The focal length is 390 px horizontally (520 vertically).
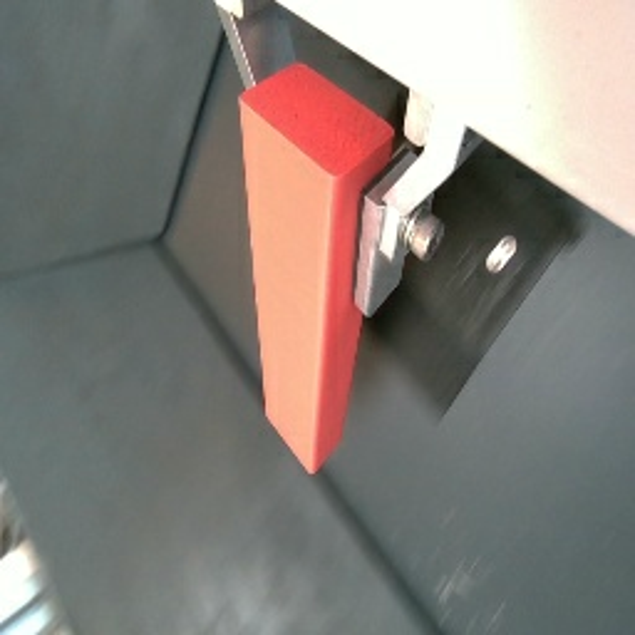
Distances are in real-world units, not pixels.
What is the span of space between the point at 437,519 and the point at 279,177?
24.1 centimetres

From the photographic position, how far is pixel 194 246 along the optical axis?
37.6 centimetres

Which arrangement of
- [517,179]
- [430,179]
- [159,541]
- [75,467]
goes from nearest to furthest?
[430,179] → [517,179] → [159,541] → [75,467]

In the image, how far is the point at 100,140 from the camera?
0.342 metres

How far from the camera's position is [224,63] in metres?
0.323

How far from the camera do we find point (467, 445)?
26.1 centimetres

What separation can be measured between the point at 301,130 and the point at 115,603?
32.4 cm

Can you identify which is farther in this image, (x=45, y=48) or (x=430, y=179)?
(x=45, y=48)

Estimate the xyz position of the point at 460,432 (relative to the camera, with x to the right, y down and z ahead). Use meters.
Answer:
(0.102, 0.059, 0.263)

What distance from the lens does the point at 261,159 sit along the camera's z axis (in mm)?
119

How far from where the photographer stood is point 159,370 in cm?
36.0

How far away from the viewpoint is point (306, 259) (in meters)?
0.126

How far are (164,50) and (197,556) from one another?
310 mm

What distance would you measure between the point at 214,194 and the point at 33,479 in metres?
0.245

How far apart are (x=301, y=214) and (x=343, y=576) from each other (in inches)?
10.16

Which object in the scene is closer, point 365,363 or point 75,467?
point 365,363

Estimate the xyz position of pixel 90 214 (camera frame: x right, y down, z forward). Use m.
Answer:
(-0.214, -0.075, 0.374)

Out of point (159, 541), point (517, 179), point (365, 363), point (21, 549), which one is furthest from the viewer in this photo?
point (21, 549)

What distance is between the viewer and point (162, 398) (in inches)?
13.84

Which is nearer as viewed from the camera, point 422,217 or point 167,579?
point 422,217

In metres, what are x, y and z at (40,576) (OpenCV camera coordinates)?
(-0.222, 0.160, 0.315)

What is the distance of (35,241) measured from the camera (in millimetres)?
381

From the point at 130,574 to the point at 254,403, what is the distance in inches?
5.57
